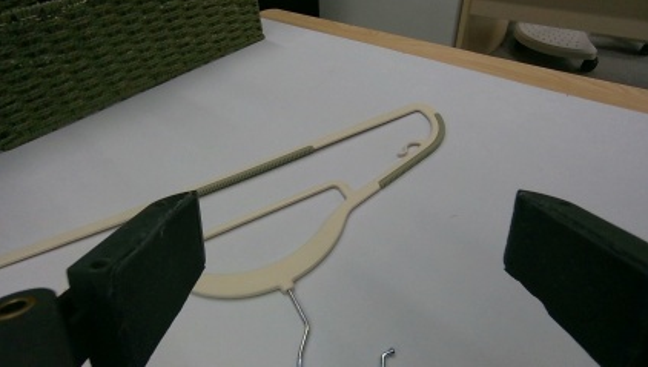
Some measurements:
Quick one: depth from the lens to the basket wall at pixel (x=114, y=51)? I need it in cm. 38.4 centimetres.
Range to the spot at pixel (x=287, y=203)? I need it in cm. 26.4 centimetres.
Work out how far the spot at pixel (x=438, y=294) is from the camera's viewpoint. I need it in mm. 201 millimetres.
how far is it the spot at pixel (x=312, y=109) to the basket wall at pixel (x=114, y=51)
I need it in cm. 24.4 centimetres.
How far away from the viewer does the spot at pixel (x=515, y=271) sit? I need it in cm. 9.3 centimetres.
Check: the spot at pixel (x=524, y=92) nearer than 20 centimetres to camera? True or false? False.
